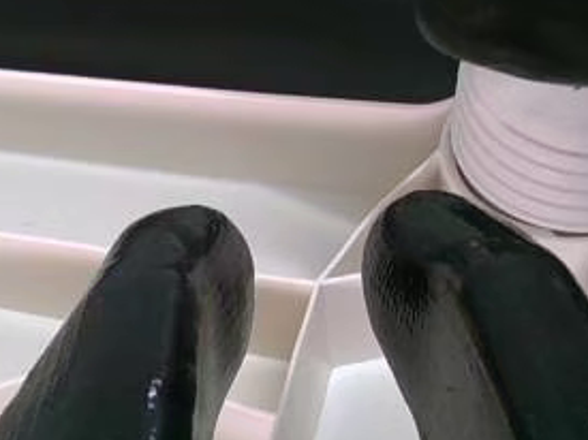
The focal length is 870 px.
Input: Is the surface at [576, 359] further back in the scene than the surface at [326, 107]?
Output: no
Input: I'd like the distance from the camera to the surface at [39, 208].
Output: Along the camera's viewing axis, the surface at [39, 208] is 0.227 meters out.
Input: Taking the surface at [388, 265] as the reference, how far behind it is the surface at [469, 171] in depth?
Output: The depth of the surface at [469, 171] exceeds that of the surface at [388, 265] by 0.081 meters.
Input: Estimate how far from the lens the surface at [317, 142] is.
Output: Judging by eye, the surface at [317, 142] is 0.223 meters from the camera.
Input: How far off is the surface at [60, 184] from whoever took this picture?
Output: Judging by eye, the surface at [60, 184] is 0.235 meters from the camera.
